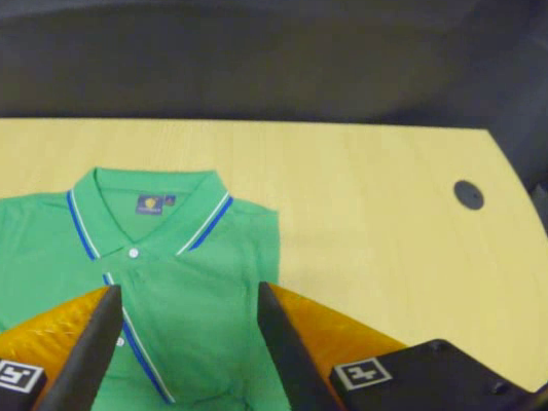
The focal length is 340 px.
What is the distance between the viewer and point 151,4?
0.268 metres

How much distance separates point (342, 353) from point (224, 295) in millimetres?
197

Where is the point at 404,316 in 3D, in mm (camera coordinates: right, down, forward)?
(135, 127, 293)

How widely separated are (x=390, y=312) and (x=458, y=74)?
0.371m

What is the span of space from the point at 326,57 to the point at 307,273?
0.278m

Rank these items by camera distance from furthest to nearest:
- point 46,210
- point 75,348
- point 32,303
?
point 46,210 → point 32,303 → point 75,348

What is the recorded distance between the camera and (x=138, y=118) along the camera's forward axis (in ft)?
1.352

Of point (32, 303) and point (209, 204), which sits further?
point (209, 204)

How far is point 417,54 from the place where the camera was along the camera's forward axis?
366mm

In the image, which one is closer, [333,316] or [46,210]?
[333,316]

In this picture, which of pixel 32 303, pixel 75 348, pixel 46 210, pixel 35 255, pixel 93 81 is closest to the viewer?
pixel 75 348

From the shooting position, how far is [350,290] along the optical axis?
0.306 metres

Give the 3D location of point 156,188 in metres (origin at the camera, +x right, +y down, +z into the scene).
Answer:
(-0.125, -0.019, 0.340)

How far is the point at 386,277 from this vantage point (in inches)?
12.59

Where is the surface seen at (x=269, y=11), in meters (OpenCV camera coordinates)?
(0.008, -0.230, 0.297)

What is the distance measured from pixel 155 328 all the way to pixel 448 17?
19.52 inches

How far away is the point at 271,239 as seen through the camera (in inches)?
12.92

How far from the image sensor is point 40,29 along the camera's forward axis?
0.849ft

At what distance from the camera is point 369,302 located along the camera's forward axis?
0.300 meters

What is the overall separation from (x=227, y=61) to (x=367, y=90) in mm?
198

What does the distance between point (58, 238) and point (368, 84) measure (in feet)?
1.411

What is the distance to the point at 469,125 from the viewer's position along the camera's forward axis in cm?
50.6

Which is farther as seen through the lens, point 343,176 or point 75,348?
point 343,176
